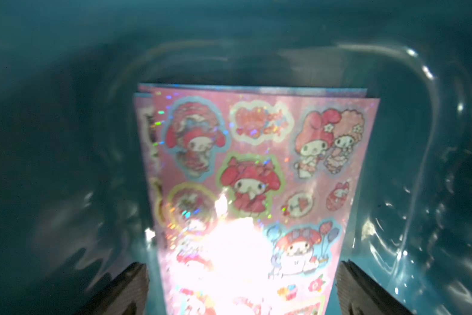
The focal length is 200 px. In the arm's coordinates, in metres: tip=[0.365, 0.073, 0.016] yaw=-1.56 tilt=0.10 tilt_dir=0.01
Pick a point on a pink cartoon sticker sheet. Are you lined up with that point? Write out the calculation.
Pink cartoon sticker sheet: pixel (262, 157)
Going straight down, the gripper lands at: (239, 260)
Error right in the picture: about 0.010 m
Error up in the picture: about 0.051 m
Picture right, in the arm's axes = (cos(yaw), sin(yaw)) = (cos(-1.56), sin(-1.56)) = (0.011, -1.000)
Picture up, in the arm's axes = (-sin(yaw), cos(yaw)) = (1.000, 0.011)
Move = error right * picture right + error up * picture up = 0.010 * (0.011, -1.000) + 0.051 * (1.000, 0.011) = (0.051, -0.009) m
Target = tip + move = (0.365, 0.073) + (0.051, -0.009) = (0.416, 0.064) m
Length of the move = sqrt(0.051^2 + (-0.009)^2) = 0.052 m
Lined up (within 0.02 m)? 0.052 >= 0.02, so no
